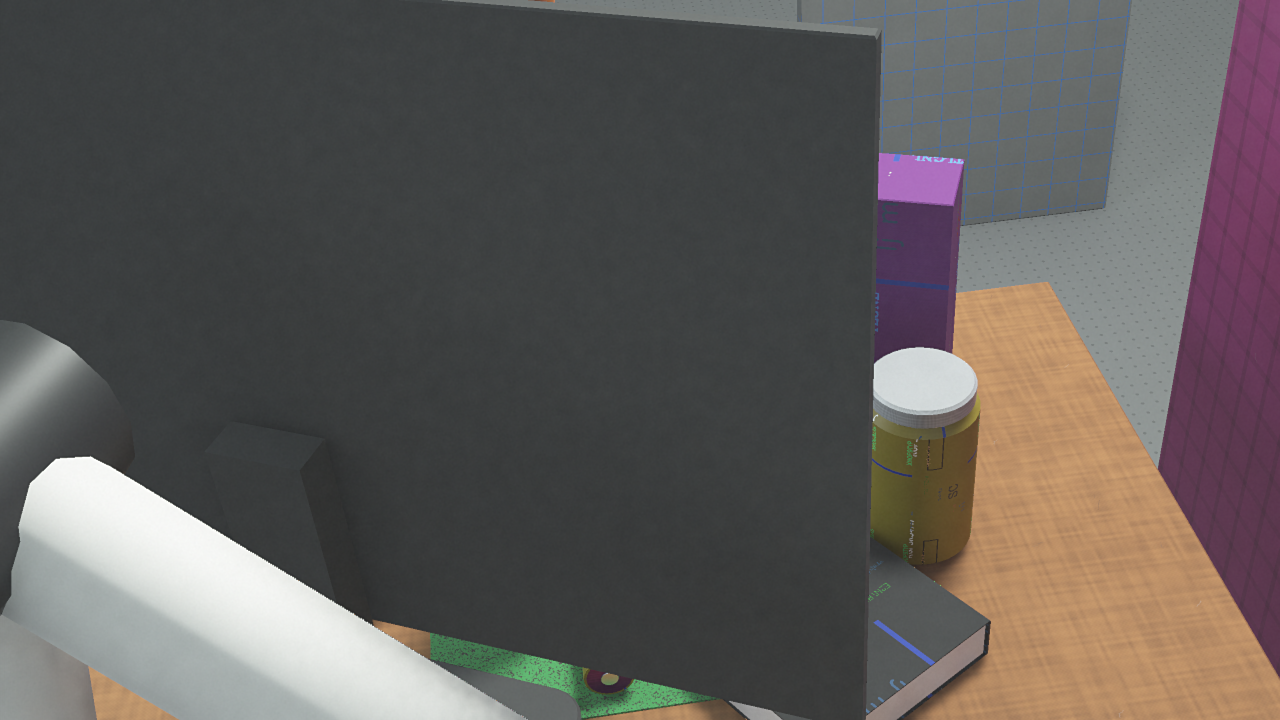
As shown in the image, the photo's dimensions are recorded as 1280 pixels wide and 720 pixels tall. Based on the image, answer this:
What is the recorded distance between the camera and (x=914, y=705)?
0.947 metres

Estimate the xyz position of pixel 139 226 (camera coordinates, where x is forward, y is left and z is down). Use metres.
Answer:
(0.714, 0.236, -0.063)

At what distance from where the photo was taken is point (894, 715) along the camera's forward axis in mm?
935

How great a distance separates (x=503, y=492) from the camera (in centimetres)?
73.9

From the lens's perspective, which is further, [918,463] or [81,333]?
[918,463]

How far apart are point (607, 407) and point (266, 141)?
18.9cm

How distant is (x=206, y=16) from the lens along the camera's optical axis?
2.050 ft

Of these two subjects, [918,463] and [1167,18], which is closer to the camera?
[918,463]

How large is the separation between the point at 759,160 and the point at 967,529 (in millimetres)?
537

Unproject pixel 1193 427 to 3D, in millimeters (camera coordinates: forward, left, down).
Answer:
(1369, -501, 61)

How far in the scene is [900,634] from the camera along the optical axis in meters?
0.954

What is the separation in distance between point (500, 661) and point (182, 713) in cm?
47.0

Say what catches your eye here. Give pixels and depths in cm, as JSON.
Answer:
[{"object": "jar", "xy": [923, 454], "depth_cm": 97.9}]

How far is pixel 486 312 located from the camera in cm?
67.1

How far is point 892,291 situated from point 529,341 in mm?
440

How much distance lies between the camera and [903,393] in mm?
979

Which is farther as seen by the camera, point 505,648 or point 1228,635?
point 1228,635

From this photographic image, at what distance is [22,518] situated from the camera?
52.8 cm
